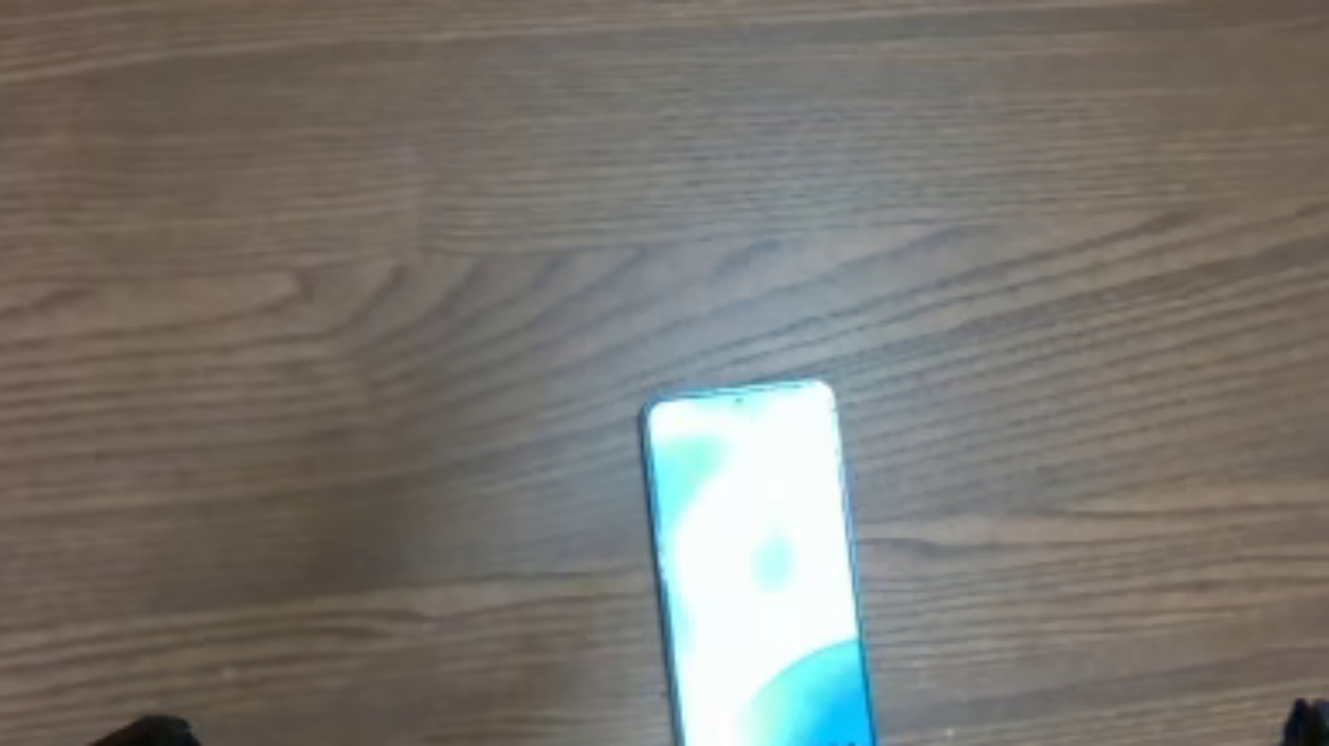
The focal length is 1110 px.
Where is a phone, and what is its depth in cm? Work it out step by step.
Position in the image: (754, 543)
Edges: (664, 607), (853, 585)
Size in pixels = sqrt((853 - 664)**2 + (607 - 585)**2) = 190 px
Physical size ~ 7.4 cm
Distance from the camera = focal length * physical size / size in pixels = 1110 * 7.4 / 190 = 43.2 cm
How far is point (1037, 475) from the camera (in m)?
0.458
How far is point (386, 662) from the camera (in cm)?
40.9
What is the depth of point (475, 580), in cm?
41.7
